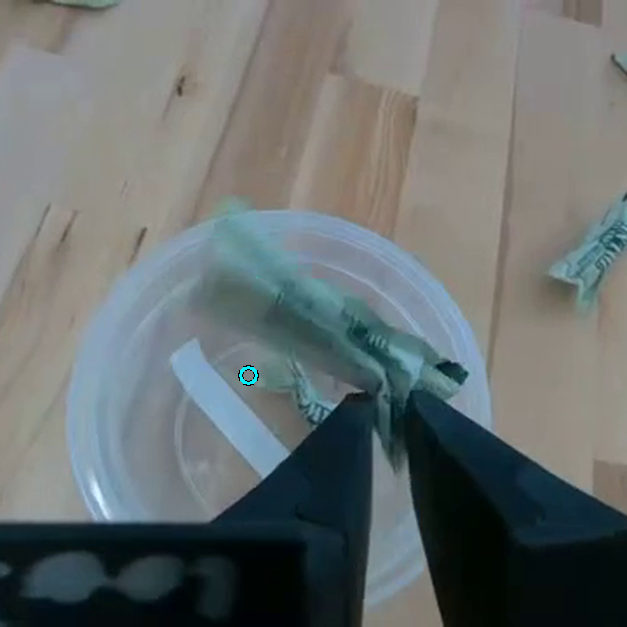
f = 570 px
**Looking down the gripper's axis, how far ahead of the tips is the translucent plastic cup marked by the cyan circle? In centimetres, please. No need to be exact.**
Approximately 8 cm

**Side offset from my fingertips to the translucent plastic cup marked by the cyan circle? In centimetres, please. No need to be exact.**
4 cm to the left

